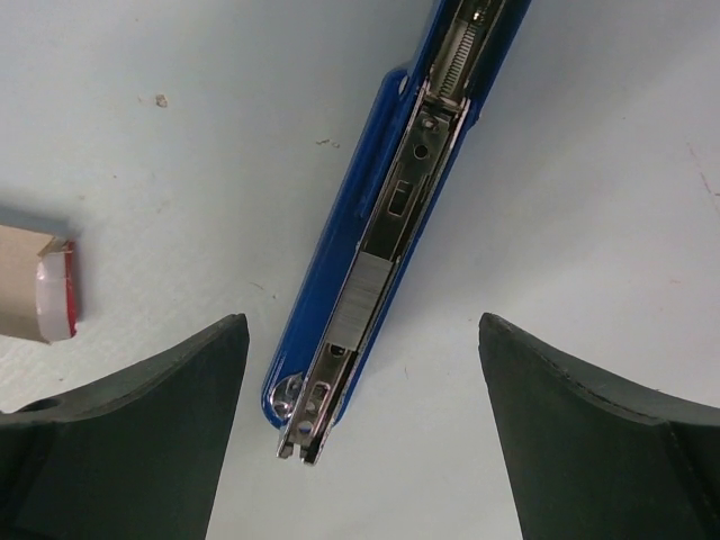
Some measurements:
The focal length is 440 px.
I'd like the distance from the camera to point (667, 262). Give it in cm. 19.3 cm
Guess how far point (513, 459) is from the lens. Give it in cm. 11.5 cm
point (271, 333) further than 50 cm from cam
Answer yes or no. no
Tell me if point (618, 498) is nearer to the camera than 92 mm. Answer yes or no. yes
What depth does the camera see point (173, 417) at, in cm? 9.2 cm
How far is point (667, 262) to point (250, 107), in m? 0.188 m
